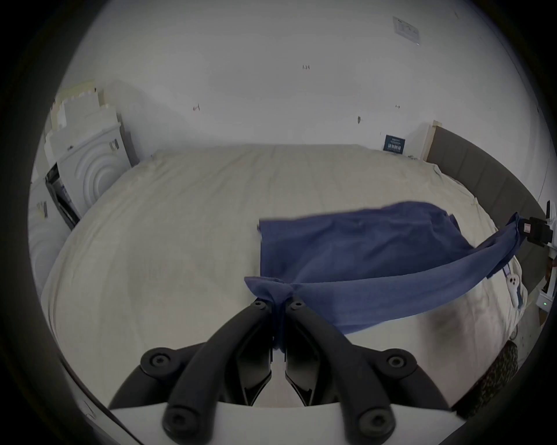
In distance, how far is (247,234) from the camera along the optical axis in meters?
0.330

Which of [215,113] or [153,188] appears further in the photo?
[215,113]

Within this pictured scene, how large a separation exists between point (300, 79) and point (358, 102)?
1.177 feet

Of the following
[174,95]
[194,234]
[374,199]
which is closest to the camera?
[194,234]

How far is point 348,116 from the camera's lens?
2.572 ft

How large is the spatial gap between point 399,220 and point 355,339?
306 millimetres

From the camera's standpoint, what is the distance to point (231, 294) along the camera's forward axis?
238mm

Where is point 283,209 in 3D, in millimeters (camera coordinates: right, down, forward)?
(12, -31, 389)

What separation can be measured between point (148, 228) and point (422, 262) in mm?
648

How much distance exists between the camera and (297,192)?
0.445m

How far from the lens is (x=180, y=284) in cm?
24.4

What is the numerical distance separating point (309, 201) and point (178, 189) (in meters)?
0.420

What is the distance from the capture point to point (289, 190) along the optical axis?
1.486ft

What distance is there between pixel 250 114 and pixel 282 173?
0.551 meters

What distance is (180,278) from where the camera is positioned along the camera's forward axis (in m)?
0.251

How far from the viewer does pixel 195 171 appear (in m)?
0.576

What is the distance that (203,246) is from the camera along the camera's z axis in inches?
12.07

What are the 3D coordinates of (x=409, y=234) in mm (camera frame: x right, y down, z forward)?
(303, 27, 304)

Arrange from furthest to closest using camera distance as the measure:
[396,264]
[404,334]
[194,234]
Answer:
1. [194,234]
2. [396,264]
3. [404,334]

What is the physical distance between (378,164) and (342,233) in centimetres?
56.9

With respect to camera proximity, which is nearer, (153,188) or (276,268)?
(276,268)

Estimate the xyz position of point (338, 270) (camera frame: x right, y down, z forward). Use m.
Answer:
(0.098, 0.077, 0.249)

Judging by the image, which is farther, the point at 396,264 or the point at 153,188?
the point at 153,188
